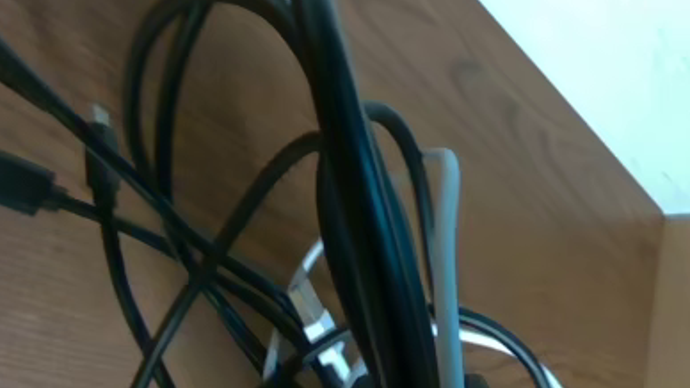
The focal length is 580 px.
Compute the depth of point column 569, row 145 in camera coordinates. Give it in cm.
69.0 cm.
Compute the depth of point column 144, row 356 in camera coordinates. Give it in cm.
32.8 cm.
Compute the depth of point column 240, row 146 in camera coordinates. Give it in cm.
39.3 cm.
Compute the depth of point column 329, row 86 in camera coordinates. Give it in cm.
7.1 cm.
Compute the depth of point column 365, row 189 in camera coordinates. Give it in cm.
6.9 cm.
Compute the depth of point column 573, row 269 in camera coordinates. Give it in cm.
67.5 cm.
